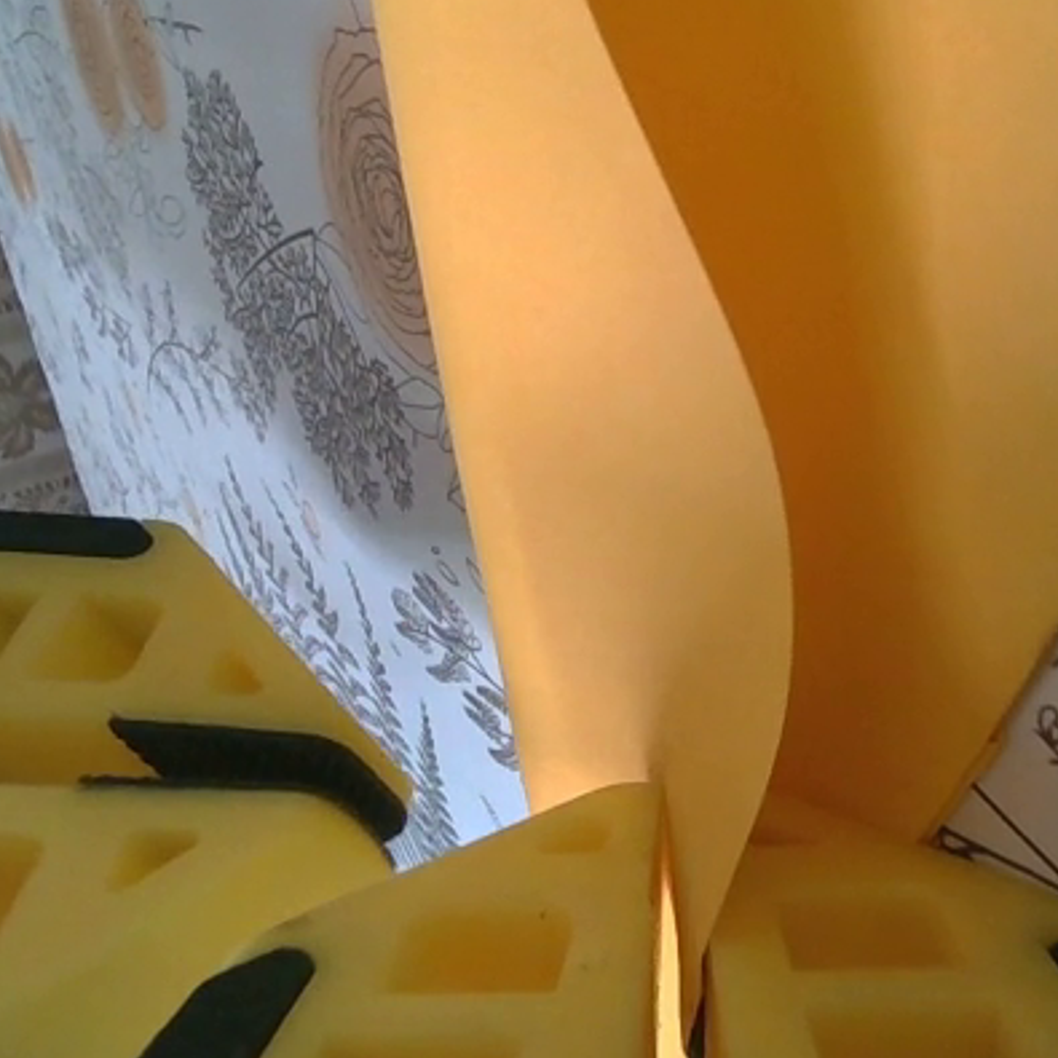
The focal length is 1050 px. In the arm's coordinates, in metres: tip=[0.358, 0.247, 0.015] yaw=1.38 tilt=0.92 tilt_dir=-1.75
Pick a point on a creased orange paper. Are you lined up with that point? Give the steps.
Creased orange paper: at (970, 95)
Going straight down, the gripper lands at: (736, 791)
Error right in the image ≈ 0.020 m
Error up in the image ≈ 0.065 m
Image right, in the arm's axes = (cos(yaw), sin(yaw)) = (cos(1.38), sin(1.38)) = (0.190, 0.982)
Image up, in the arm's axes = (-sin(yaw), cos(yaw)) = (-0.982, 0.190)
Move = error right × image right + error up × image up = 0.020 × (0.190, 0.982) + 0.065 × (-0.982, 0.190) = (-0.060, 0.032) m
New position = tip + move = (0.358, 0.247) + (-0.060, 0.032) = (0.298, 0.279) m
Distance to move = √((-0.060)² + 0.032²) = 0.068 m
Lined up (within 0.02 m)? 0.068 ≥ 0.02, so no
